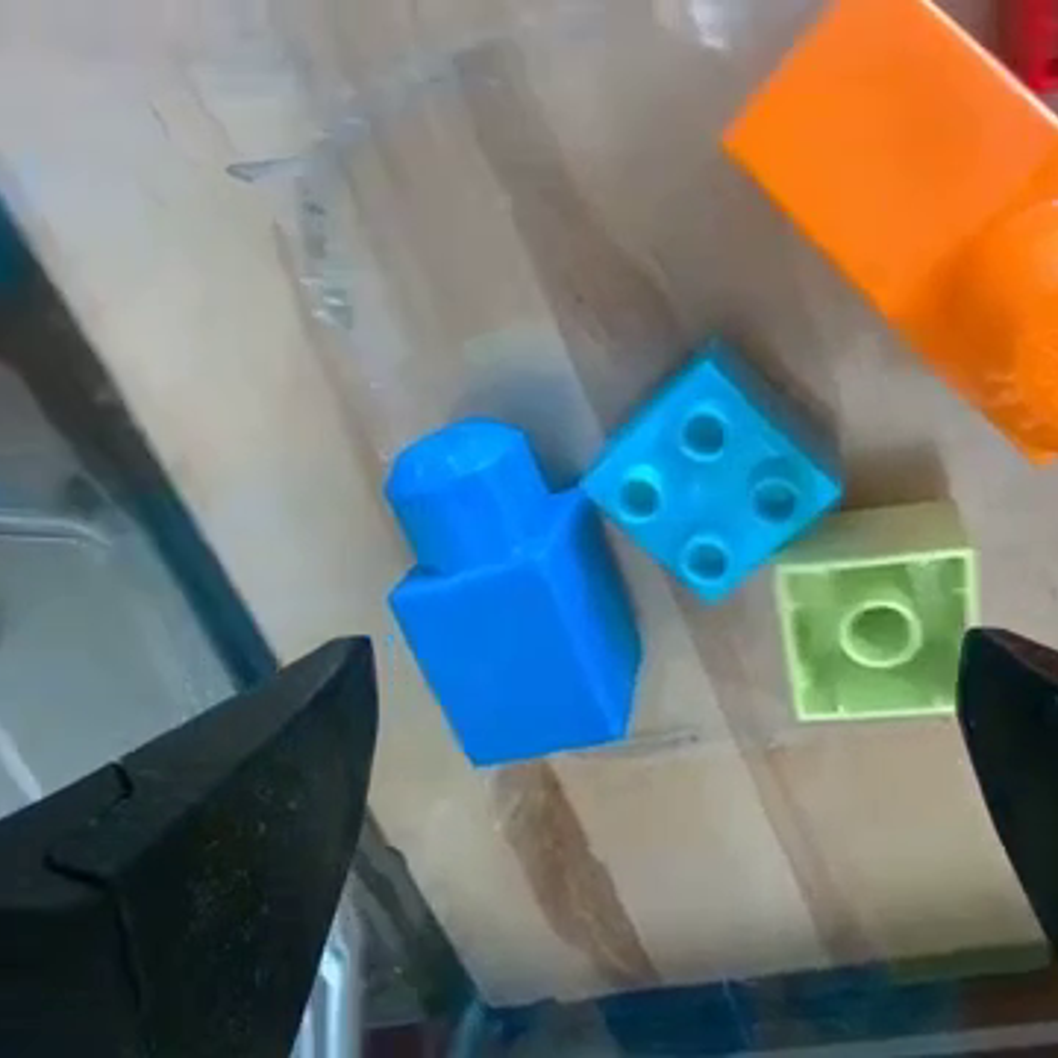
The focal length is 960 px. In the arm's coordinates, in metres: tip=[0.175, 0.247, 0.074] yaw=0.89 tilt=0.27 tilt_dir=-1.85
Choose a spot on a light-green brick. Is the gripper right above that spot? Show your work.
Light-green brick: pixel (877, 624)
Going straight down, the gripper lands at: (750, 489)
Offset right in the image ≈ 0.023 m
Offset up in the image ≈ -0.025 m
Image right, in the arm's axes = (cos(yaw), sin(yaw)) = (cos(0.89), sin(0.89)) = (0.629, 0.777)
Image up, in the arm's axes = (-sin(yaw), cos(yaw)) = (-0.777, 0.629)
Move = offset right * image right + offset up * image up = 0.023 * (0.629, 0.777) + (-0.025) * (-0.777, 0.629) = (0.034, 0.002) m
Target = tip + move = (0.175, 0.247) + (0.034, 0.002) = (0.209, 0.249) m
Distance to move = sqrt(0.034^2 + 0.002^2) = 0.034 m
Lined up (within 0.02 m)? 0.034 >= 0.02, so no
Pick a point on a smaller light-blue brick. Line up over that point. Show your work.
Smaller light-blue brick: pixel (709, 474)
Going straight down, the gripper lands at: (750, 489)
Offset right in the image ≈ -0.007 m
Offset up in the image ≈ 0.001 m
Image right, in the arm's axes = (cos(yaw), sin(yaw)) = (cos(0.89), sin(0.89)) = (0.629, 0.777)
Image up, in the arm's axes = (-sin(yaw), cos(yaw)) = (-0.777, 0.629)
Move = offset right * image right + offset up * image up = -0.007 * (0.629, 0.777) + 0.001 * (-0.777, 0.629) = (-0.005, -0.005) m
Target = tip + move = (0.175, 0.247) + (-0.005, -0.005) = (0.170, 0.242) m
Distance to move = sqrt((-0.005)^2 + (-0.005)^2) = 0.007 m
Lined up before the move (within 0.02 m)? 0.007 < 0.02, so yes
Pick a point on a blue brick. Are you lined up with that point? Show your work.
Blue brick: pixel (512, 598)
Going straight down, the gripper lands at: (750, 489)
Offset right in the image ≈ -0.038 m
Offset up in the image ≈ -0.021 m
Image right, in the arm's axes = (cos(yaw), sin(yaw)) = (cos(0.89), sin(0.89)) = (0.629, 0.777)
Image up, in the arm's axes = (-sin(yaw), cos(yaw)) = (-0.777, 0.629)
Move = offset right * image right + offset up * image up = -0.038 * (0.629, 0.777) + (-0.021) * (-0.777, 0.629) = (-0.008, -0.043) m
Target = tip + move = (0.175, 0.247) + (-0.008, -0.043) = (0.167, 0.204) m
Distance to move = sqrt((-0.008)^2 + (-0.043)^2) = 0.044 m
Lined up (within 0.02 m)? 0.044 >= 0.02, so no
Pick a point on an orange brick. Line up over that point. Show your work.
Orange brick: pixel (988, 218)
Going straight down, the gripper lands at: (750, 489)
Offset right in the image ≈ 0.028 m
Offset up in the image ≈ 0.046 m
Image right, in the arm's axes = (cos(yaw), sin(yaw)) = (cos(0.89), sin(0.89)) = (0.629, 0.777)
Image up, in the arm's axes = (-sin(yaw), cos(yaw)) = (-0.777, 0.629)
Move = offset right * image right + offset up * image up = 0.028 * (0.629, 0.777) + 0.046 * (-0.777, 0.629) = (-0.018, 0.051) m
Target = tip + move = (0.175, 0.247) + (-0.018, 0.051) = (0.157, 0.298) m
Distance to move = sqrt((-0.018)^2 + 0.051^2) = 0.054 m
Lined up before the move (within 0.02 m)? 0.054 >= 0.02, so no
